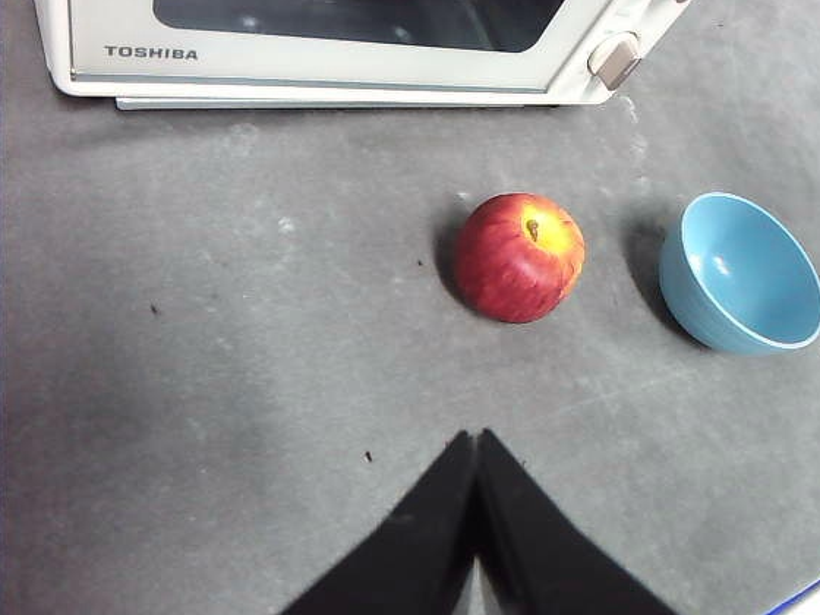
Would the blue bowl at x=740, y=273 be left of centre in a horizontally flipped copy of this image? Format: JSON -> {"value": "yes"}
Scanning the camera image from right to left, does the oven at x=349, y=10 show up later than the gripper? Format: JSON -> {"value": "yes"}
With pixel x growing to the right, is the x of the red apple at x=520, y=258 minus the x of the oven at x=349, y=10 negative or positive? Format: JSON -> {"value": "positive"}
